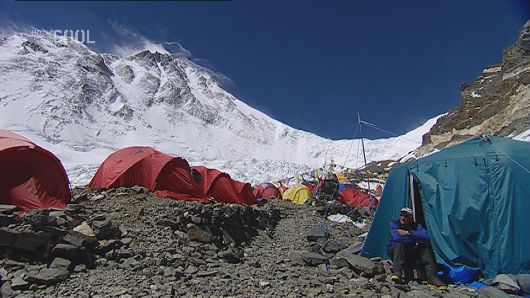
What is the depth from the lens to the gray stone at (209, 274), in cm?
553.9
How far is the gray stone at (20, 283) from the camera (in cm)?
461.3
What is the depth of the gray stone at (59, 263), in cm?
515.2
